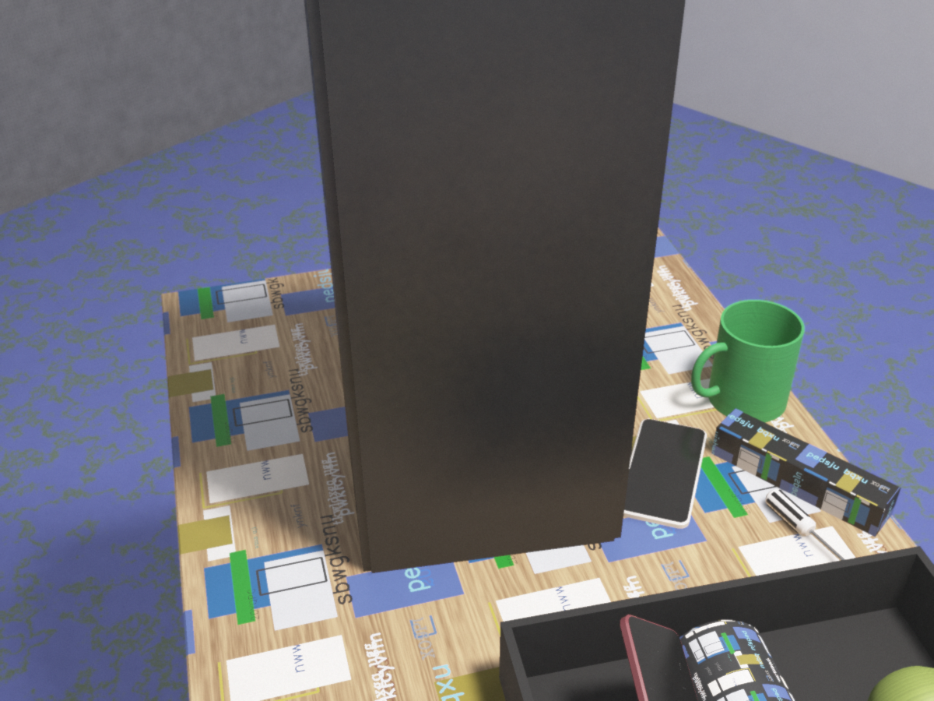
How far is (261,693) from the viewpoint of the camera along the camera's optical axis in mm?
896

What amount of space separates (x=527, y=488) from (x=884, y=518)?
36.1 cm

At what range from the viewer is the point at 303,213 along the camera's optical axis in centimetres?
335.0

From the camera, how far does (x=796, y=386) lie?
2.642 meters

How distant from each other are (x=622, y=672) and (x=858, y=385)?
1.944 metres

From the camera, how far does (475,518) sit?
978 millimetres

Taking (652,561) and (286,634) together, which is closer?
(286,634)

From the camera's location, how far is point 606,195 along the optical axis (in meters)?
0.790

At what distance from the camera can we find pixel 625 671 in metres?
0.907

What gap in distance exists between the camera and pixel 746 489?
108.6cm

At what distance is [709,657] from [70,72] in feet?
10.185

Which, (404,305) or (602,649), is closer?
(404,305)

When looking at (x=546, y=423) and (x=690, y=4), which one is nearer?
(x=546, y=423)

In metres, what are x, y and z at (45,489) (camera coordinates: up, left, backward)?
(-0.314, 0.951, -2.370)

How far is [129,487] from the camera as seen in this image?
93.48 inches

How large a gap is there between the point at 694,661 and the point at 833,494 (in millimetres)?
302

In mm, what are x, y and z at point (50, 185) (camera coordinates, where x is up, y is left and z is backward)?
(539, 1363, -3441)
